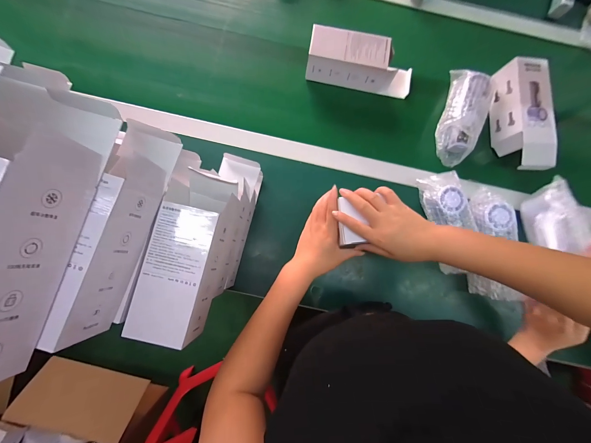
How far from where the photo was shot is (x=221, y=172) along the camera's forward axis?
17.66 inches

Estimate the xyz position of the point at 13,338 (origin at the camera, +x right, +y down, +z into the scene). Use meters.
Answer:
(-0.215, 0.089, 0.190)

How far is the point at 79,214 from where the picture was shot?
0.219 meters

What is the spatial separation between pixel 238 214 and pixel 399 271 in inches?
14.30

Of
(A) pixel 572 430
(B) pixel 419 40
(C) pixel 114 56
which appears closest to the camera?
(A) pixel 572 430

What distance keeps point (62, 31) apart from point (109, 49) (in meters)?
0.115

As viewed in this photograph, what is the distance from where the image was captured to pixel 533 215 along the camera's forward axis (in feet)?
1.653

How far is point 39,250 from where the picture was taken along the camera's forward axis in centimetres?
19.3

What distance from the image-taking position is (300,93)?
563 millimetres

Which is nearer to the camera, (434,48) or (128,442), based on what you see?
(434,48)

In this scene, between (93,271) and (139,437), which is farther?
(139,437)

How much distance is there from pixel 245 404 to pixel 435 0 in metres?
0.907

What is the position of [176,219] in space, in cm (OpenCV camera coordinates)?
(-14.6, -0.2, 30.4)

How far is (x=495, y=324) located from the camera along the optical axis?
526 millimetres

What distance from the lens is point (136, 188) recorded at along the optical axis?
0.835 feet

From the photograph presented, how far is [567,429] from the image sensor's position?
148 mm

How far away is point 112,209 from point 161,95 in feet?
1.392

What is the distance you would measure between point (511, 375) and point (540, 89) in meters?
0.618

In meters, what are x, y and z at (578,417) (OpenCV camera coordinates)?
(0.174, 0.121, 0.153)

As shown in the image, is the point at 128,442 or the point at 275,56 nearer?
the point at 275,56

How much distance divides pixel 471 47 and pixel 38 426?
71.18 inches

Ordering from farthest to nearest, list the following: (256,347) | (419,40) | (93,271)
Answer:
(419,40)
(256,347)
(93,271)

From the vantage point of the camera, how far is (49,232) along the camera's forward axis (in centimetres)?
19.7
